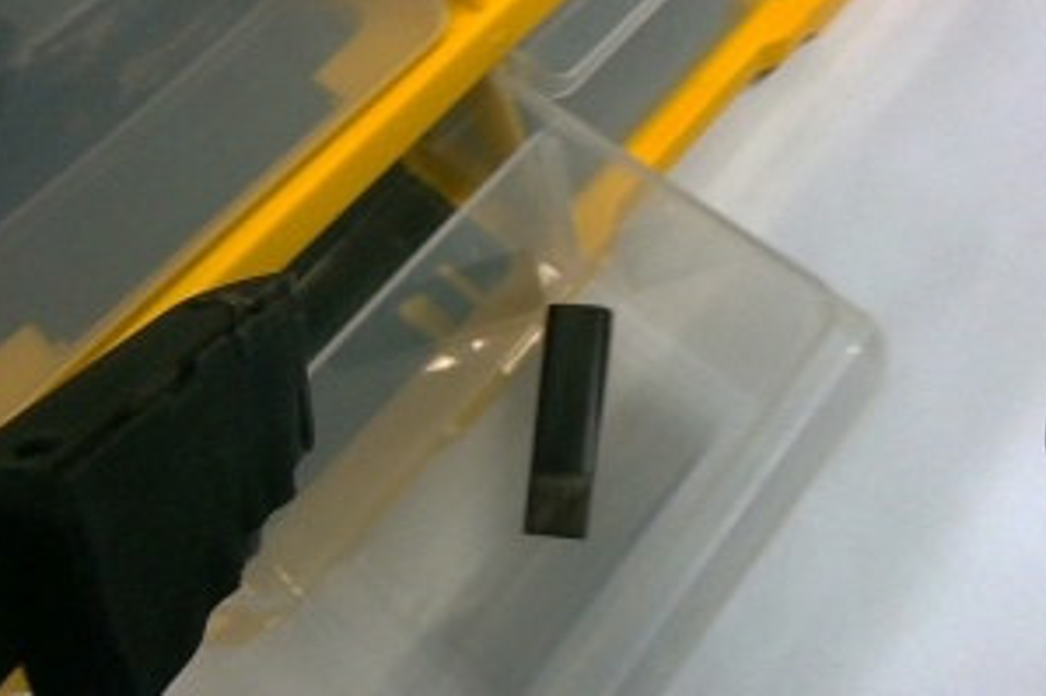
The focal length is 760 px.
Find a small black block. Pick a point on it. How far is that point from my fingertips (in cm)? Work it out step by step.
Where the fingertips would meet: pixel (673, 327), depth ~ 11.4 cm
Small black block: pixel (564, 421), depth ~ 19.4 cm
Forward = object depth - fingertip depth = 19.4 - 11.4 = 8.0 cm
Right of the fingertips ~ -2.1 cm
Down from the fingertips ~ 2.9 cm
Total distance = sqrt(forward**2 + right**2 + down**2) = sqrt(8.0**2 + (-2.1)**2 + 2.9**2) = 8.8 cm
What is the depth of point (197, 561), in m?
0.068
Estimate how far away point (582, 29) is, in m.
0.162
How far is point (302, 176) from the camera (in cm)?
12.9
